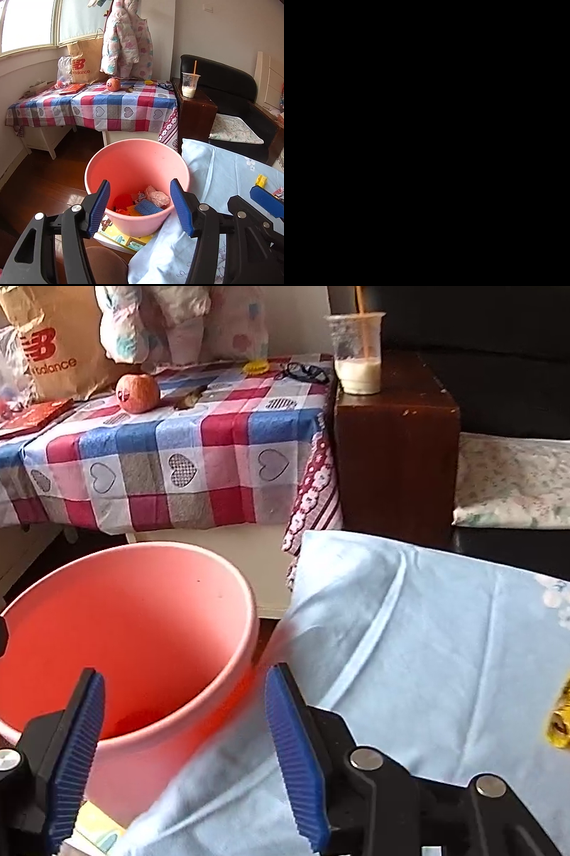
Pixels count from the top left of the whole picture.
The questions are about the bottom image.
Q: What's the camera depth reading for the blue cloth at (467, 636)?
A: 321 mm.
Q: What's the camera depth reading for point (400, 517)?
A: 648 mm.
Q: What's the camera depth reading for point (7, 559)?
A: 1073 mm.
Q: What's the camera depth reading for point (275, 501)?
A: 722 mm.
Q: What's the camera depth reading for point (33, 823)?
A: 57 mm.
